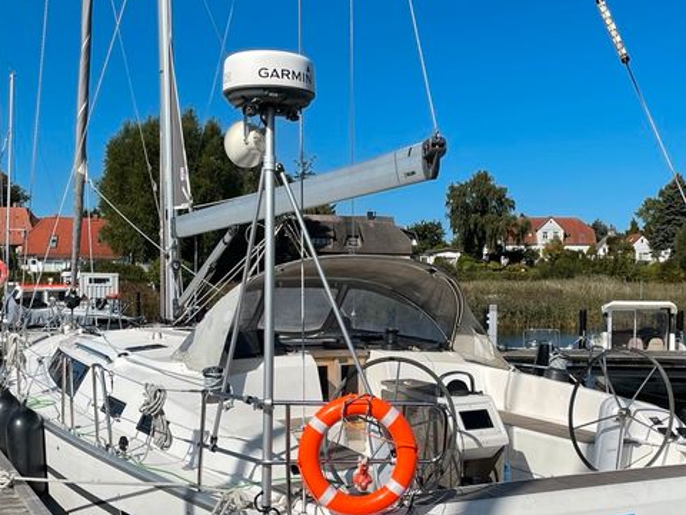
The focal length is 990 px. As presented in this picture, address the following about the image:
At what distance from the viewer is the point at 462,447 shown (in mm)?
6134

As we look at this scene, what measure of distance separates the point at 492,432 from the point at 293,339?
2.03 m

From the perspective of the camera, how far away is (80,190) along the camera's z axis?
12396 mm

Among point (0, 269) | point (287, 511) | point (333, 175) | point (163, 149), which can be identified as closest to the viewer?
point (287, 511)

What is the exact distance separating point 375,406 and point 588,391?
9.18ft

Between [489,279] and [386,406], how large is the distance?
50309 millimetres

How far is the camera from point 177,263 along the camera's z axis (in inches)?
421

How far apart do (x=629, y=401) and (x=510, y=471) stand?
3.37 feet

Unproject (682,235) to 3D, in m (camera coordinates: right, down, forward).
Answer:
(22.77, -1.45, 66.12)

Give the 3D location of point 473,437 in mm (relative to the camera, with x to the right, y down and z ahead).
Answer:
(841, 1152, 6239)

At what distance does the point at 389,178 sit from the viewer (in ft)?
22.7

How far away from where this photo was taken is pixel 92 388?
8112mm

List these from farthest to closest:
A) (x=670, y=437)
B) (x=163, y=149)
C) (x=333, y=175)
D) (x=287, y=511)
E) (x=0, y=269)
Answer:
(x=0, y=269) > (x=163, y=149) > (x=333, y=175) > (x=670, y=437) > (x=287, y=511)

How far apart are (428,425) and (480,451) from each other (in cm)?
92

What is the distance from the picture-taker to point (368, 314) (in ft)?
26.8

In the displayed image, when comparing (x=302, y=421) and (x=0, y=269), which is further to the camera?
(x=0, y=269)

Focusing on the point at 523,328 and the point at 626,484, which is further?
the point at 523,328

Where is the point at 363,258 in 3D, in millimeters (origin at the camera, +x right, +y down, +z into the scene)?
(166, 12, 7845)

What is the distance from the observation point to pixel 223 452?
570 cm

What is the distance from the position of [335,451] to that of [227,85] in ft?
6.80

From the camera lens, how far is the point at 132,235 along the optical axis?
45.1m

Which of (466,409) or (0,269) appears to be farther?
(0,269)

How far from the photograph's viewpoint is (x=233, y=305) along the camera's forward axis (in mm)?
7145
